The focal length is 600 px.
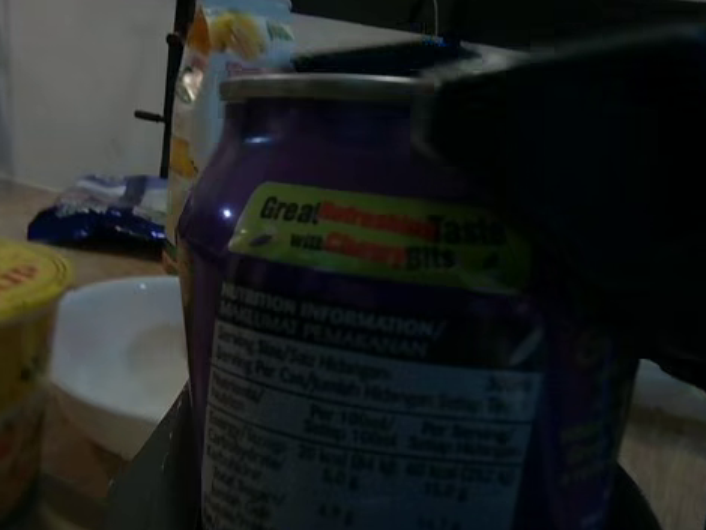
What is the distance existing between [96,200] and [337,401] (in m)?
0.583

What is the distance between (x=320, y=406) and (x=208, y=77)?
16.27 inches

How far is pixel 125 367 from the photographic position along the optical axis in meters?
0.342

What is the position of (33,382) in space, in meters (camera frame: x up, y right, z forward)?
(-0.046, -0.125, 0.225)

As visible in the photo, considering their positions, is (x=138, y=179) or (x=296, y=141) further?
(x=138, y=179)

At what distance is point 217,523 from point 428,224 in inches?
1.44

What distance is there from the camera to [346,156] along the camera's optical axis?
0.185 ft

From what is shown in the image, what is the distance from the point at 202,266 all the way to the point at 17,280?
0.649 feet

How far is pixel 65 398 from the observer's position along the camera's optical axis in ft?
0.845

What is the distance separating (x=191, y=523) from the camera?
62 millimetres

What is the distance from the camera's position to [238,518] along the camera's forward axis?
0.057 metres

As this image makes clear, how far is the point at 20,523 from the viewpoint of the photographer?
0.801ft

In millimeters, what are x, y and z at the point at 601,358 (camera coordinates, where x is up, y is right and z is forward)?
(-9, 24, 58)

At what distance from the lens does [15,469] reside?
23.1cm

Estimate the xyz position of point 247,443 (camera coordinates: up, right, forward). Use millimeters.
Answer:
(-17, -10, 56)

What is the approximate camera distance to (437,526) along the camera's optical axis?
0.180ft

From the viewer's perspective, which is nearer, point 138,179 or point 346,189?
point 346,189

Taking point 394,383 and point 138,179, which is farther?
point 138,179

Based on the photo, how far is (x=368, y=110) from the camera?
5.6 centimetres

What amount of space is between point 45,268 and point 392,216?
0.733ft
